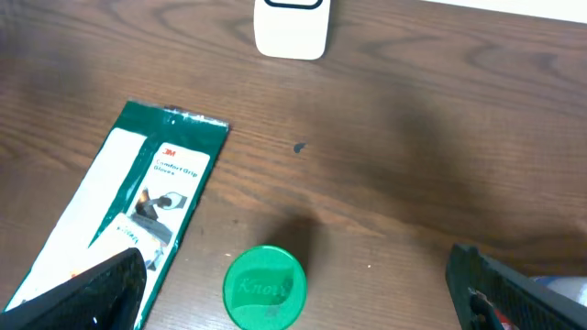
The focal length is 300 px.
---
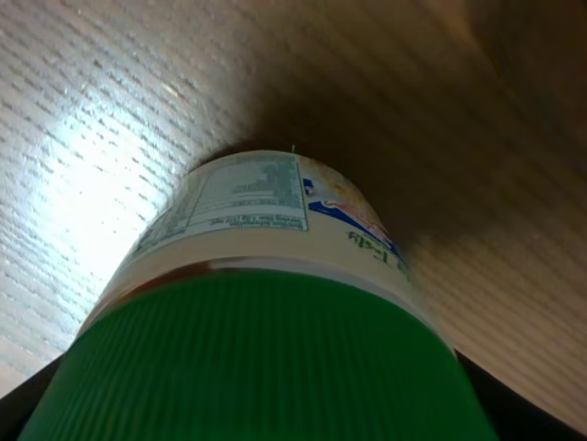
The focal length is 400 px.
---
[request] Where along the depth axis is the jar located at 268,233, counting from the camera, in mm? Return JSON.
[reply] {"answer_mm": 75}
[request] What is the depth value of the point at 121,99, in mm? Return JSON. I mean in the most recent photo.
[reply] {"answer_mm": 99}
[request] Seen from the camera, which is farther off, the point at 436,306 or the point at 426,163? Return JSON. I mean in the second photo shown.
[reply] {"answer": "point at 436,306"}
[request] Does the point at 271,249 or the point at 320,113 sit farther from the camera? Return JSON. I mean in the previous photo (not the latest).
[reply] {"answer": "point at 320,113"}
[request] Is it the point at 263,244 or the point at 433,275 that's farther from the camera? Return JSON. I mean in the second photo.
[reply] {"answer": "point at 433,275"}
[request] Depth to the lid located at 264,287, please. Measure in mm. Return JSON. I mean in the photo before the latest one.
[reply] {"answer_mm": 227}
